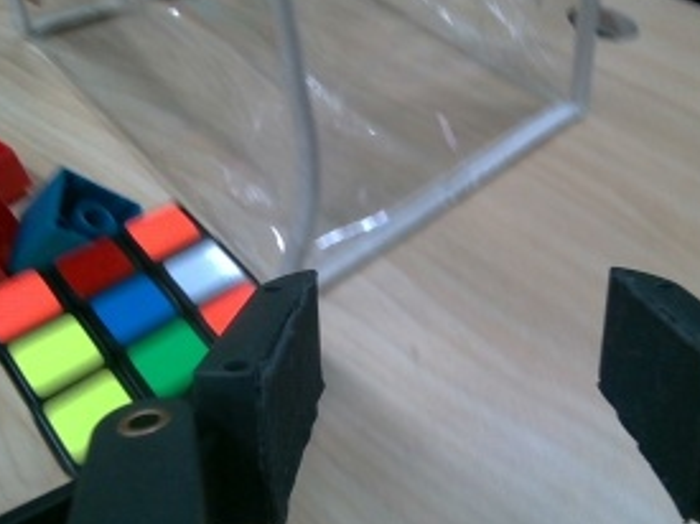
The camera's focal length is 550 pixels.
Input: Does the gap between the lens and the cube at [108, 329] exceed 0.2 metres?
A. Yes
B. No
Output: B
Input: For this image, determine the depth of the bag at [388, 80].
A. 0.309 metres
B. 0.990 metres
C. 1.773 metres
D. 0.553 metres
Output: A
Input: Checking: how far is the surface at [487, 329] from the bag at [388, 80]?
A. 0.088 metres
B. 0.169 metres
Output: B
